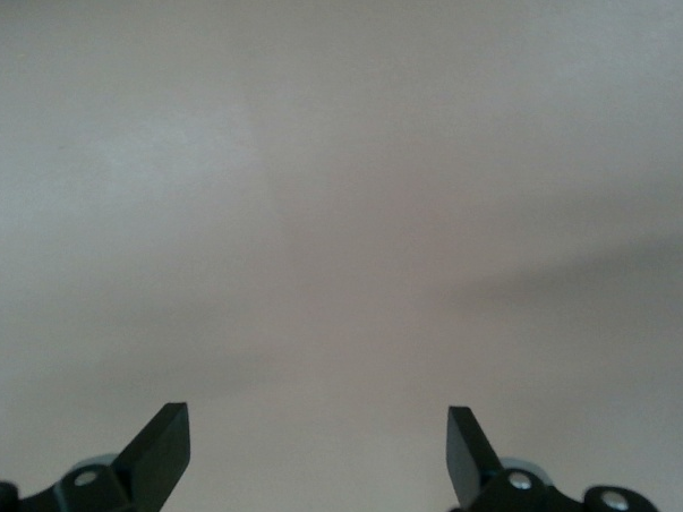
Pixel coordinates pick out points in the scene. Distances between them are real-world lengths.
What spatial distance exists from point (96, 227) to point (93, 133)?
0.106m

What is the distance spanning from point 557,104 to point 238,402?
0.493 meters

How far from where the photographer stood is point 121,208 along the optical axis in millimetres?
505

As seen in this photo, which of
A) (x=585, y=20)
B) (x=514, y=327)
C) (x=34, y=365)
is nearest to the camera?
(x=585, y=20)

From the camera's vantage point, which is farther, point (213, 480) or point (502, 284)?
point (213, 480)

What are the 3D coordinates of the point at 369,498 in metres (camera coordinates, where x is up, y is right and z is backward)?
(-0.311, 0.036, -0.558)

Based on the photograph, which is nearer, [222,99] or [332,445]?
[222,99]

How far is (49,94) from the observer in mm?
485

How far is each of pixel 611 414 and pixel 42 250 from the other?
2.290 feet

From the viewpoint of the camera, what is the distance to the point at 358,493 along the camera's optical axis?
55.7cm

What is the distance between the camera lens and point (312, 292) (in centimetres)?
50.3

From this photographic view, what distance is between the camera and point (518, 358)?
0.495m

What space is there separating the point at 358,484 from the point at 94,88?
559mm

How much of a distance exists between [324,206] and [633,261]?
0.337 meters

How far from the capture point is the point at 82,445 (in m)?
0.584

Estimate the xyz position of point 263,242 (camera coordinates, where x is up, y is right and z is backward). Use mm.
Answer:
(15, -88, -495)

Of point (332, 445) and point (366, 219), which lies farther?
point (332, 445)

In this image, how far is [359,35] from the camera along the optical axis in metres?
0.438

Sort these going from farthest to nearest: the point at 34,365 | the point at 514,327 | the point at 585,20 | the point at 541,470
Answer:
the point at 34,365 → the point at 541,470 → the point at 514,327 → the point at 585,20

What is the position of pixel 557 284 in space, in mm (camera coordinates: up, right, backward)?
(-32, 237, -472)

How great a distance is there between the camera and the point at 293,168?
47.4 centimetres

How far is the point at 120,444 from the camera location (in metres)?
0.577

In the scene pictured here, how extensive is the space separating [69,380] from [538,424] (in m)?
0.584
